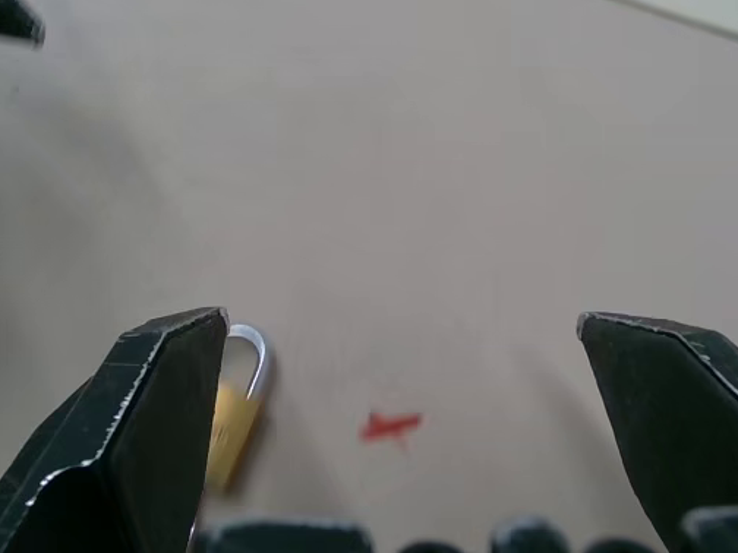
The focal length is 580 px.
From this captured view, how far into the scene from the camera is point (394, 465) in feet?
0.416

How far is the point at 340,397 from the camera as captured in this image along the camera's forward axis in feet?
0.446

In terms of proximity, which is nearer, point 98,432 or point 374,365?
point 98,432

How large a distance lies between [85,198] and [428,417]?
0.120 m

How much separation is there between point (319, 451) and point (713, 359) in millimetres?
85

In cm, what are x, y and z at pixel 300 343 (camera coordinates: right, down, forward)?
(-1.7, 1.7, 14.3)

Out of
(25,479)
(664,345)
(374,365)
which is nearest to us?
(25,479)

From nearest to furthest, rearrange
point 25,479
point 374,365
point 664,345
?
point 25,479
point 664,345
point 374,365

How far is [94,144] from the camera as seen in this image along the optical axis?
182 millimetres

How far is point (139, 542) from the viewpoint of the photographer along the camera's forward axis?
2.37 inches

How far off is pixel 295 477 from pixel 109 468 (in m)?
0.074

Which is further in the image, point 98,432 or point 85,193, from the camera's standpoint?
point 85,193

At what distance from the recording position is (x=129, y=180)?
17.5 cm

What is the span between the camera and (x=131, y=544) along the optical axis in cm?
6.0

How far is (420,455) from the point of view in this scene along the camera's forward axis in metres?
0.128

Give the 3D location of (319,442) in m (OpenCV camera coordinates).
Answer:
(-0.011, 0.038, 0.130)

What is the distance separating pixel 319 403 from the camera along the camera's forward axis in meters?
0.135

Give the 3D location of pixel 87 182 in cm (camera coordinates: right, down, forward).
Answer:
(-8.6, -2.9, 17.5)

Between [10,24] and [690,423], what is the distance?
174mm

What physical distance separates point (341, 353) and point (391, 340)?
0.013 m

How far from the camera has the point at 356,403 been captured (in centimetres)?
13.5

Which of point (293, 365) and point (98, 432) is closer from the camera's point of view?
point (98, 432)
